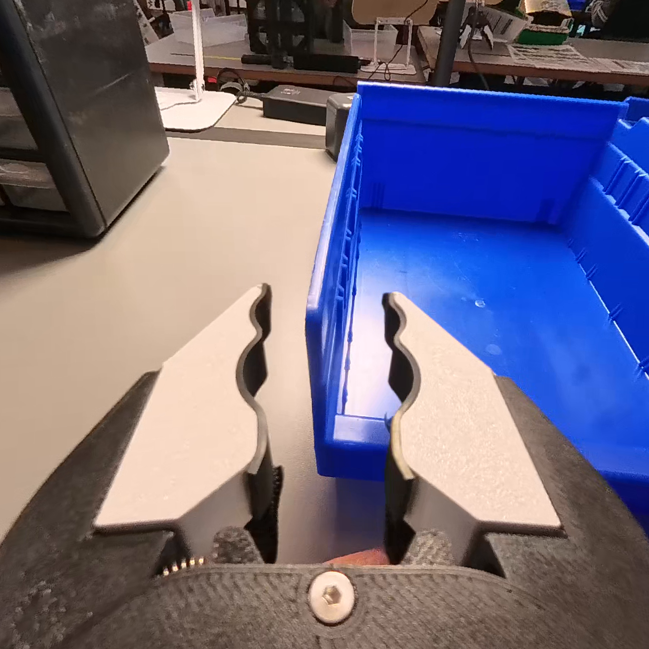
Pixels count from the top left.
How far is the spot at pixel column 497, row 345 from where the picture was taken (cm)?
24.8
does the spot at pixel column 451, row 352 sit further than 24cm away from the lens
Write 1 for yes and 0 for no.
0
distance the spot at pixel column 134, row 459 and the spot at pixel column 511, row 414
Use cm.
7.7
